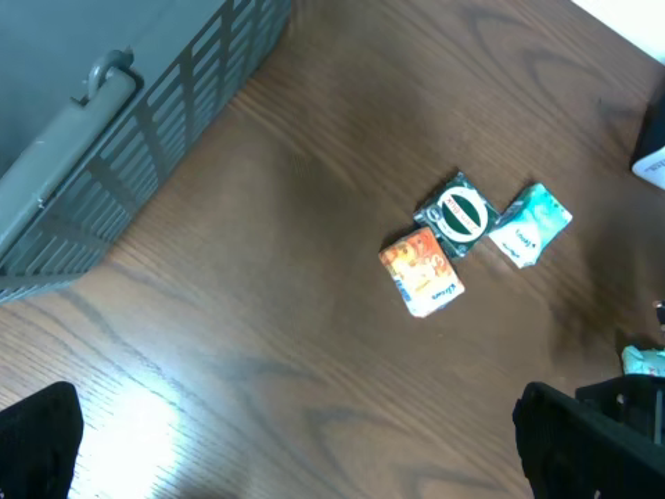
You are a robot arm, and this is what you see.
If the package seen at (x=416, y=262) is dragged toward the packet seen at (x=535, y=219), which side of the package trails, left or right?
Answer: Left.
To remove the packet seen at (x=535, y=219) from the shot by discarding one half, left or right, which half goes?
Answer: Right.
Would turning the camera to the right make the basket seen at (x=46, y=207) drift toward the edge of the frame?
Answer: Yes.
